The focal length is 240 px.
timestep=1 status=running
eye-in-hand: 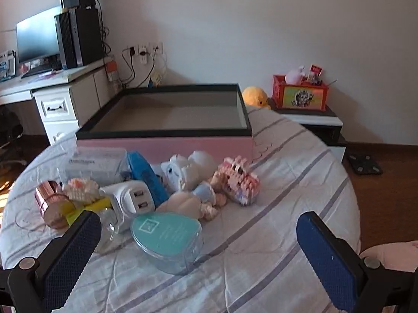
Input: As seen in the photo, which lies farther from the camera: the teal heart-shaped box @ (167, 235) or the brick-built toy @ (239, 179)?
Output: the brick-built toy
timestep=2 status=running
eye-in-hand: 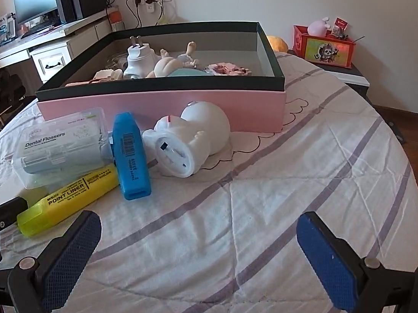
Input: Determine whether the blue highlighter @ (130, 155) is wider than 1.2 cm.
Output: yes
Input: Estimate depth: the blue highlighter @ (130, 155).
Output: 18.0 cm
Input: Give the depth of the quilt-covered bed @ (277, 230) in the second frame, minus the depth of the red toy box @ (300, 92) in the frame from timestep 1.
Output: -112.5 cm
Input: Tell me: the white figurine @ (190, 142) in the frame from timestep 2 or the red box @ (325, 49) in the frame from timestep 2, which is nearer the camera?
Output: the white figurine
